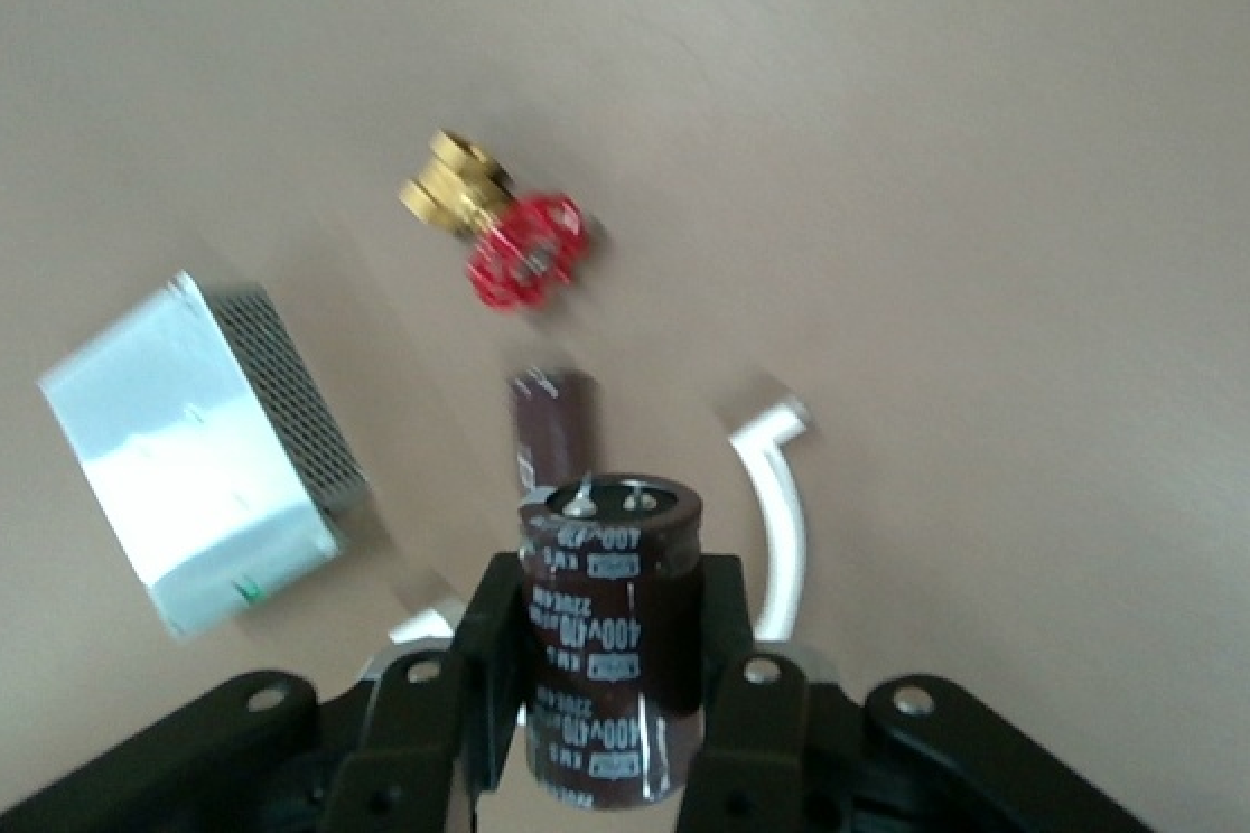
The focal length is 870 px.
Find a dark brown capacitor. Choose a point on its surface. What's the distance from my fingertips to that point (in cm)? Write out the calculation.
Where the fingertips would meet: at (613, 633), depth ≈ 16.4 cm
Dark brown capacitor: at (554, 401), depth ≈ 34.4 cm
Ahead = object depth − fingertip depth = 34.4 − 16.4 = 18.0 cm
Right of the fingertips ≈ -3.5 cm
Down from the fingertips ≈ -2.4 cm
Total distance = √(ahead² + right² + down²) = √(18.0² + (-3.5)² + (-2.4)²) = 18.5 cm
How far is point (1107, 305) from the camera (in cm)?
31.3
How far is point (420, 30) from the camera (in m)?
0.368
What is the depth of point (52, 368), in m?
0.426
